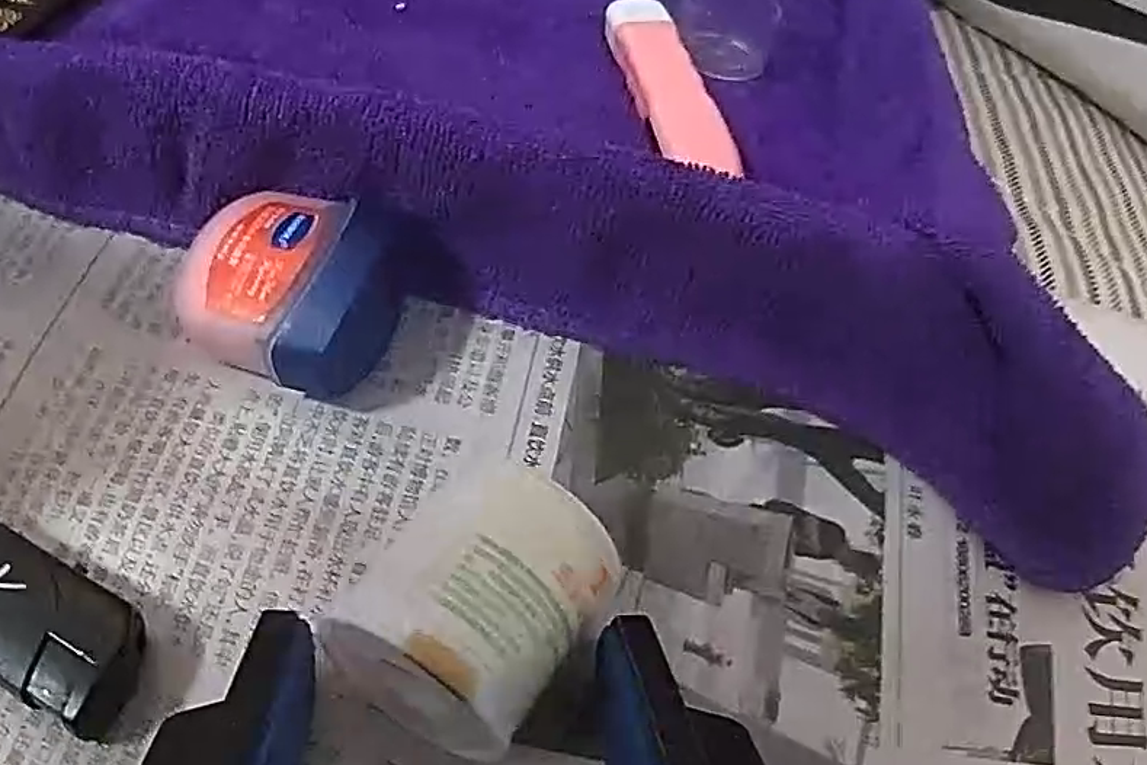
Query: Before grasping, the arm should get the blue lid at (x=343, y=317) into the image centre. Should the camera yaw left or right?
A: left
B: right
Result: A
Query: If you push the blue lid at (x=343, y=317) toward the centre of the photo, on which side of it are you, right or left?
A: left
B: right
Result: A
